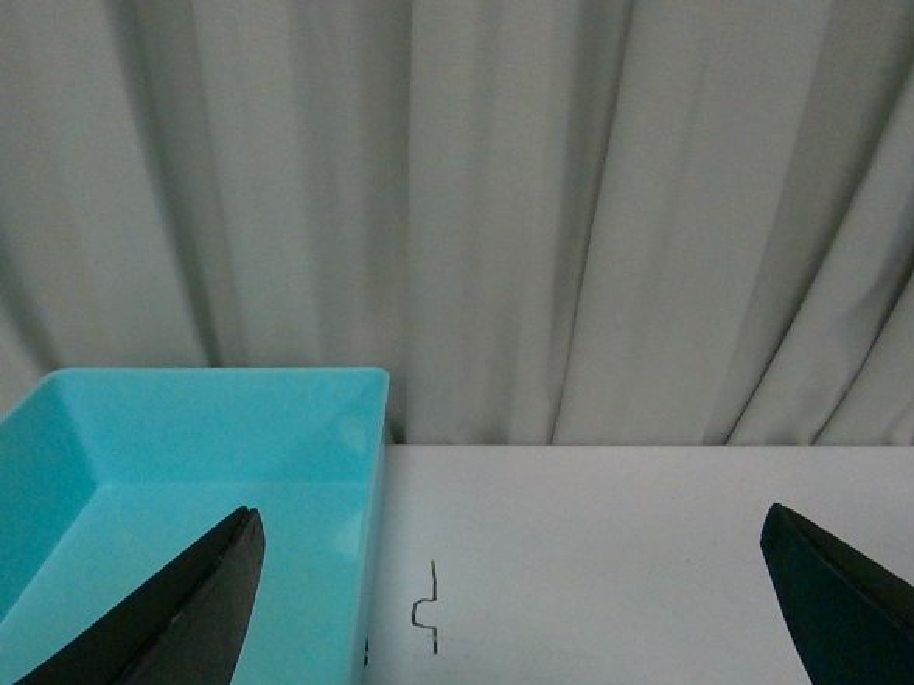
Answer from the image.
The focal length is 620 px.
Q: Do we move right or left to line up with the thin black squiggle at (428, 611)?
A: left
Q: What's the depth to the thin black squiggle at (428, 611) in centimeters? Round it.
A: 39 cm
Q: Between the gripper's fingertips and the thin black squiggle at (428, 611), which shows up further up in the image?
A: the gripper's fingertips
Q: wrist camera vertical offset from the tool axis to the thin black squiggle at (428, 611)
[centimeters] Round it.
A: 25 cm down
